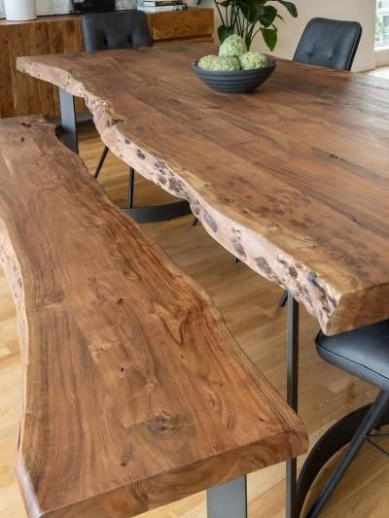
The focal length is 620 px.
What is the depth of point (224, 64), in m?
1.97
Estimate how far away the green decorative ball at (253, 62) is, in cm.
196.2
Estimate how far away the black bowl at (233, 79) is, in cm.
198.1
